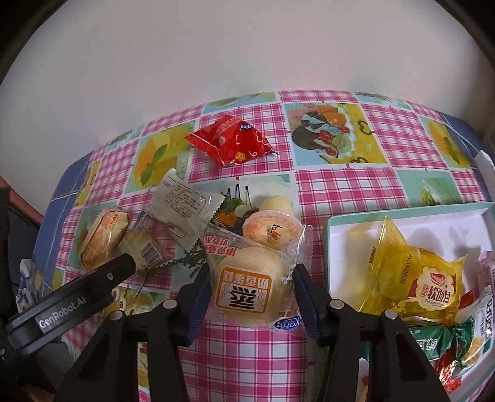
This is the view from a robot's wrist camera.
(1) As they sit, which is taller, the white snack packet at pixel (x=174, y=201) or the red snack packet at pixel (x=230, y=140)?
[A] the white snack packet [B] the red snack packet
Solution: [B]
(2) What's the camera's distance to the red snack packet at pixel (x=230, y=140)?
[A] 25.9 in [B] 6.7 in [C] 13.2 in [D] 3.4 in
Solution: [B]
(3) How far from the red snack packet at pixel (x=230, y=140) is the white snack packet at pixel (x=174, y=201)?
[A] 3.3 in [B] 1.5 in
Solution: [A]
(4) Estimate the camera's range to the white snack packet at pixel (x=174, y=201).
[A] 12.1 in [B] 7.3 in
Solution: [B]
